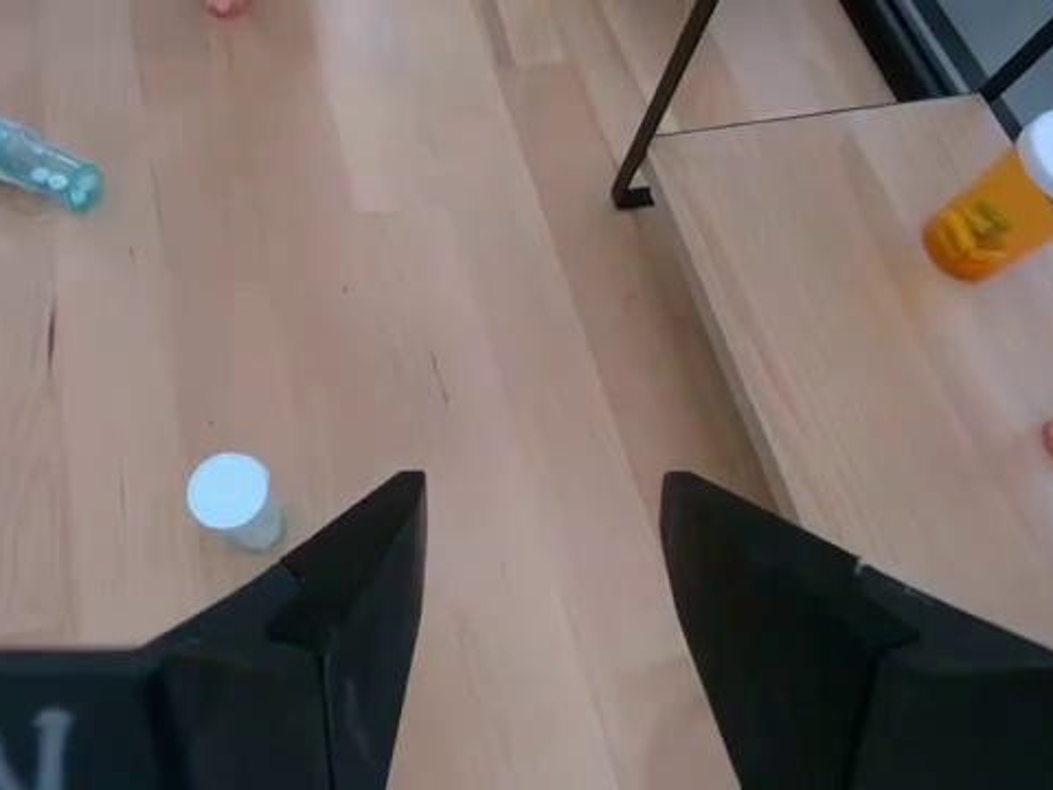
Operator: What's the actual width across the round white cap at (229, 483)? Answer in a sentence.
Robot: The width of the round white cap at (229, 483) is 2.6 centimeters.
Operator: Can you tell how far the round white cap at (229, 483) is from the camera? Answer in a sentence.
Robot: The estimated depth of the round white cap at (229, 483) from the camera is 23.9 centimeters.
